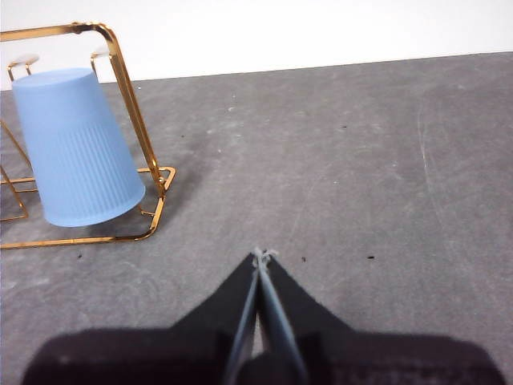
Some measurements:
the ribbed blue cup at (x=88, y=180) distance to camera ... 27.3 centimeters.
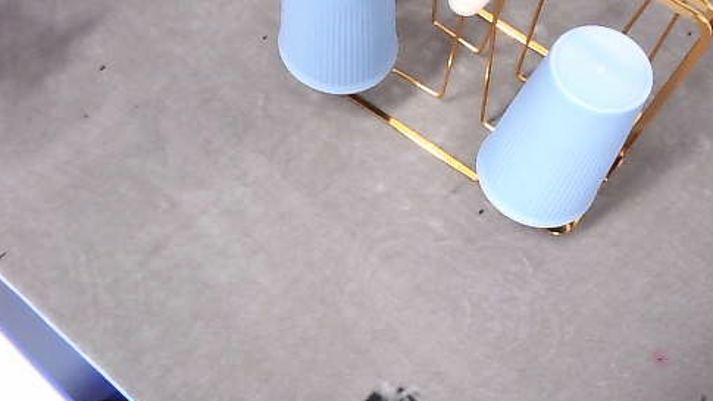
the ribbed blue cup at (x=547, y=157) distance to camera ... 37.4 centimeters.
